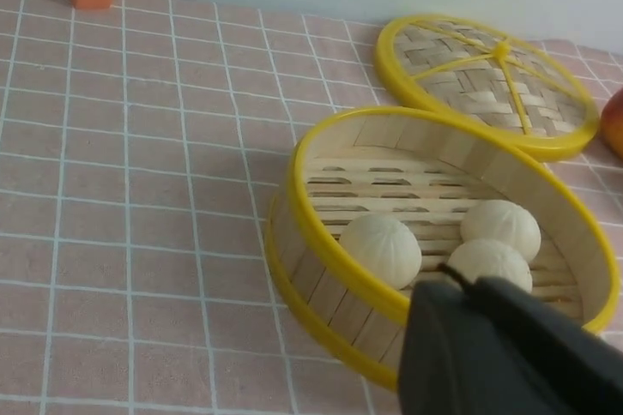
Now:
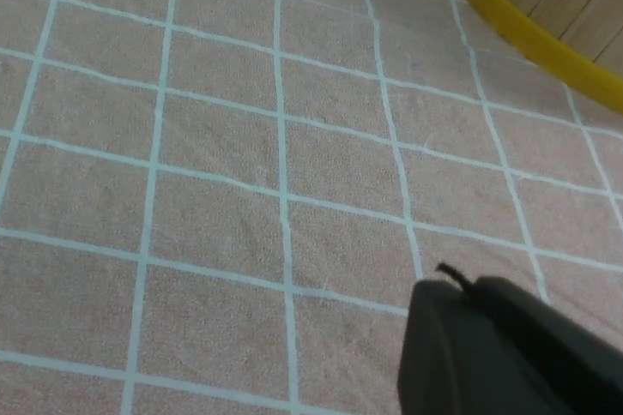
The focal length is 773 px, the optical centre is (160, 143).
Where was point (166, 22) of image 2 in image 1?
[41, 396]
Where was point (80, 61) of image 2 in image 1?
out of view
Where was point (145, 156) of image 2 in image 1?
out of view
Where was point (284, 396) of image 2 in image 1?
out of view
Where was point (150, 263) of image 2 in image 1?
out of view
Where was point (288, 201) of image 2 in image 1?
out of view
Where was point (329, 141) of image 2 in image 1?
out of view
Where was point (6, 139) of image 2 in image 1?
out of view
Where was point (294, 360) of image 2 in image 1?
out of view
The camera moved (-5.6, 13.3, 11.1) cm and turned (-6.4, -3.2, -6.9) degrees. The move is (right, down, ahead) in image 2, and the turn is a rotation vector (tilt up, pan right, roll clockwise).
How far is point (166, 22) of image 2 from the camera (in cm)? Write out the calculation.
Match in image 1: (41, 396)
Lens distortion: small
Without the rotation = (41, 396) rotated by (6.4, 3.2, 6.9) degrees = (64, 289)
Disparity in y = 289 - 22 = 267 px
Pixels from centre = 289 - 143 = 146 px
Depth = (focal length * move down - pixels from centre * move ahead) / disparity = (773 * 13.3 - 146 * 11.1) / 267 = (10280.9 - 1620.6) / 267 = 8660.3 / 267 = 32.4 cm
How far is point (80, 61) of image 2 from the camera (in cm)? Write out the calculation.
Match in image 1: out of view, so can't triangulate
Depth ≈ 29.3 cm
